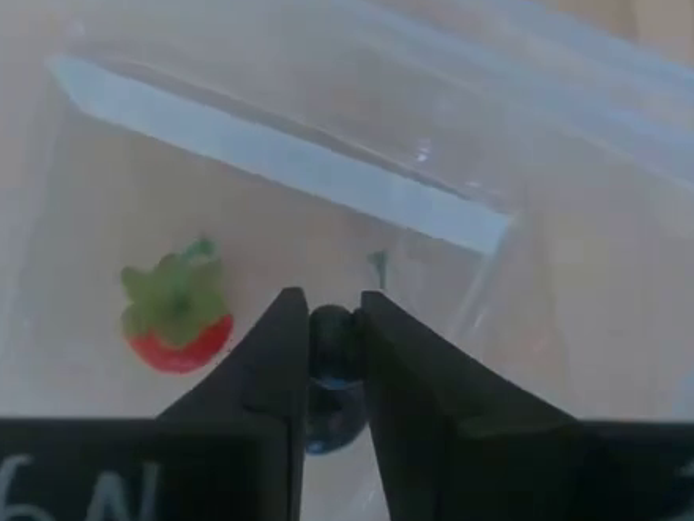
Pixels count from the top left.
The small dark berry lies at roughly 10.1cm from the camera.
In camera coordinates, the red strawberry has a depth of 14.2cm.
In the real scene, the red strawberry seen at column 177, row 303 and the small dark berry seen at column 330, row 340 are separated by 5.6cm, point to point.
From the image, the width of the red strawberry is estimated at 3.0cm.
